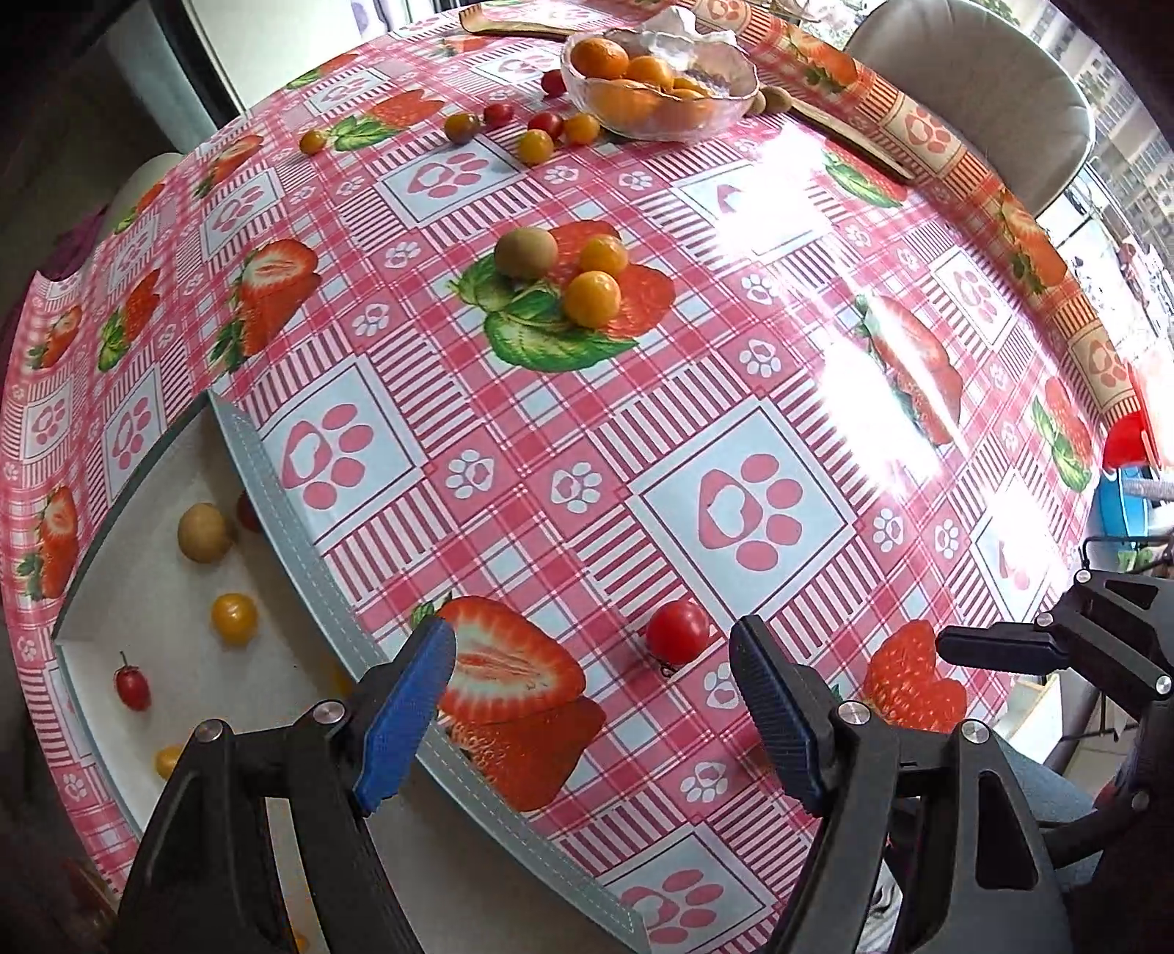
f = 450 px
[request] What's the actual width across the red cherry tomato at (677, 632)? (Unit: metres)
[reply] 0.023 metres
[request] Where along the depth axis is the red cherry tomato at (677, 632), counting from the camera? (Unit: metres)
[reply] 0.143 metres
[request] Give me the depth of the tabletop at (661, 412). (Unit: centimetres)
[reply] 17.5 centimetres
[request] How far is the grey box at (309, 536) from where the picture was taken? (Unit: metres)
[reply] 0.159 metres
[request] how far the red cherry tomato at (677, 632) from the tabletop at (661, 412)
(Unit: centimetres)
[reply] 8.4 centimetres
